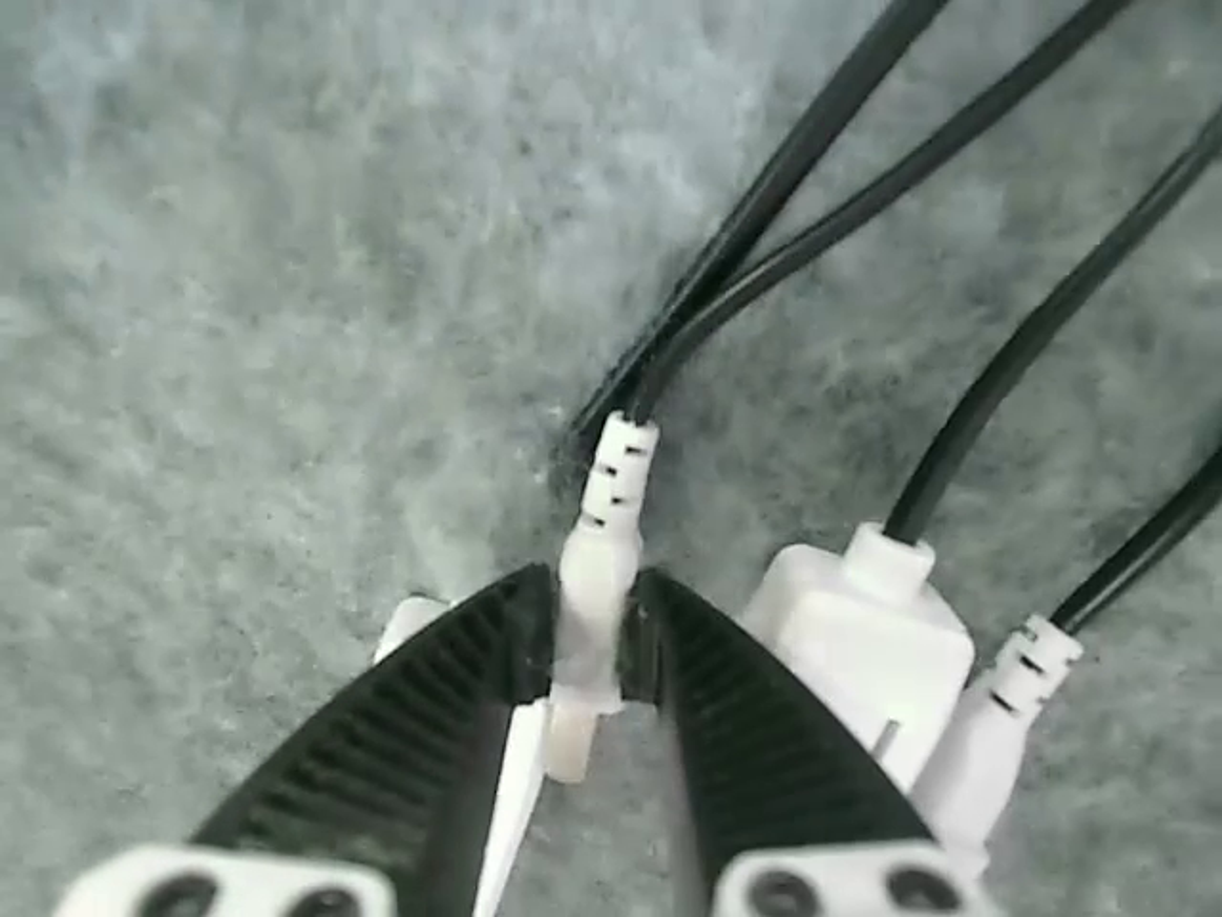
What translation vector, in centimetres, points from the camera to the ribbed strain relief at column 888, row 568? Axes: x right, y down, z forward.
(3.6, 1.5, 11.9)
